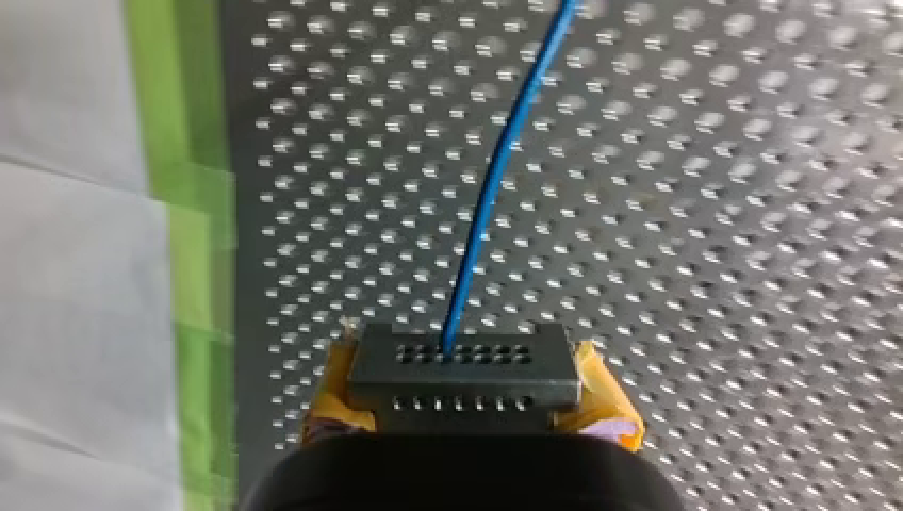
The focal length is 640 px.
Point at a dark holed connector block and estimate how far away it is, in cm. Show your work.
Position in the image: (493, 388)
Opposite edges: (348, 378), (578, 378)
Apparent size = 578 - 348 = 230 px
Real size ≈ 4.1 cm
Distance = focal length × real size / apparent size = 640 × 4.1 / 230 = 11.4 cm
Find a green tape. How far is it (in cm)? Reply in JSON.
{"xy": [173, 33], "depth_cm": 31.5}
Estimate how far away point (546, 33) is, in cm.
27.6
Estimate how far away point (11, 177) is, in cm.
38.4
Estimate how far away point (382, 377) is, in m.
0.116
